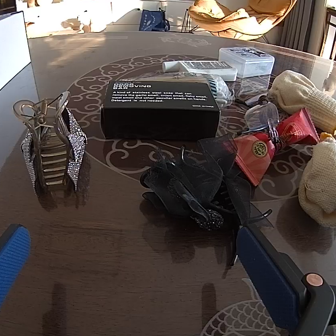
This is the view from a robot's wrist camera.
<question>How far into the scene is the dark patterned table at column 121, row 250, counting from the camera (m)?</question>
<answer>0.149 m</answer>
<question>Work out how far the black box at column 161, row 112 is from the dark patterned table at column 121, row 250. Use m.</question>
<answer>0.122 m</answer>
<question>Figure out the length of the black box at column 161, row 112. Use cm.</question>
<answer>10.7 cm</answer>
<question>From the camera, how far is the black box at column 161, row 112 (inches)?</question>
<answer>8.4 in</answer>
